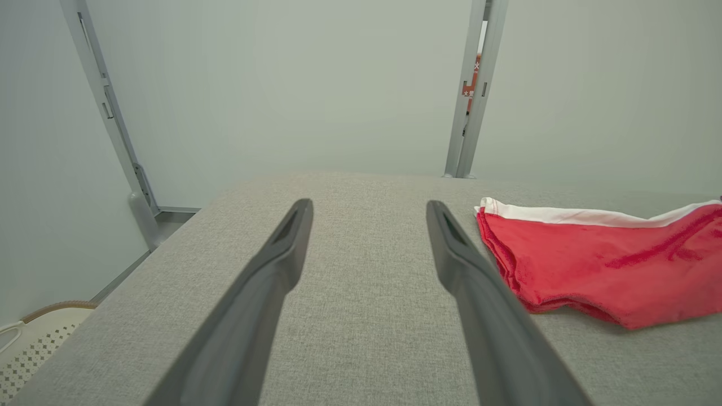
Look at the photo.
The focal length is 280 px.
Q: Need depth of the spot at pixel (357, 220) from the camera. Give it in cm. Just the number.
A: 36.3
Q: Checking: how far is the spot at pixel (633, 375) from my camera right now? Give it in cm. Just the number.
A: 19.5
Q: What's the camera's distance to the spot at pixel (507, 334)? Give it in cm. Just the number.
A: 6.0
Q: ok so the spot at pixel (294, 273) and the spot at pixel (320, 94), which one is further away from the camera in this shot
A: spot at pixel (320, 94)
